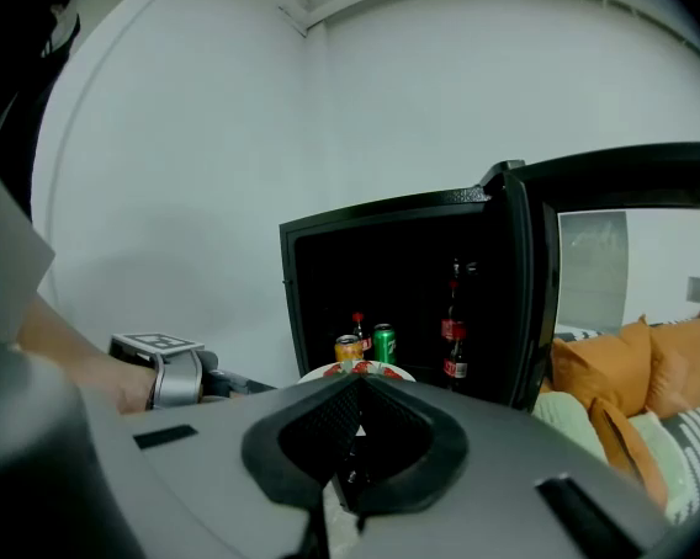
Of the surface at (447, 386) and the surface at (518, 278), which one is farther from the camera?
The surface at (447, 386).
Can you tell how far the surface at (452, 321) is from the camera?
13.0 in.
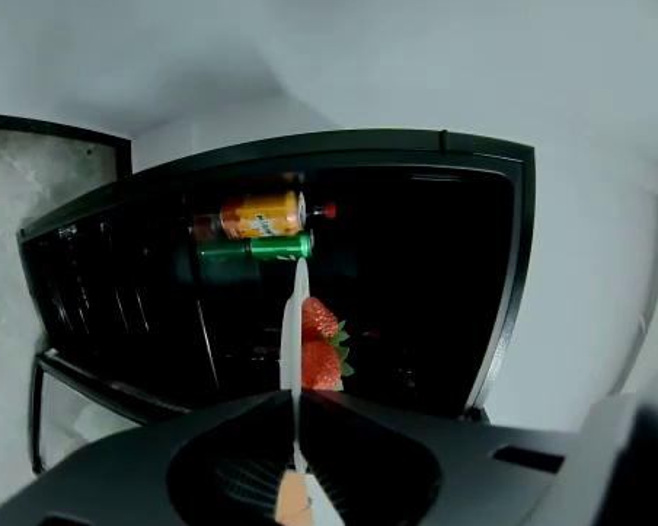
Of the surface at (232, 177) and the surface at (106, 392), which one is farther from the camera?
The surface at (106, 392).
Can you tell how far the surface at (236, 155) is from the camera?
6.9 in.
